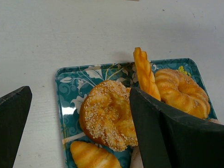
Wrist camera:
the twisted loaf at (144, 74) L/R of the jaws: right
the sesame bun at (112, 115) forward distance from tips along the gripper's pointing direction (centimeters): 6.0
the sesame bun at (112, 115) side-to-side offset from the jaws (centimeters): right: 5.2
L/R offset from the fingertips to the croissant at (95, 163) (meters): right: 0.023
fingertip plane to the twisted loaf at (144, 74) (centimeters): 13.7
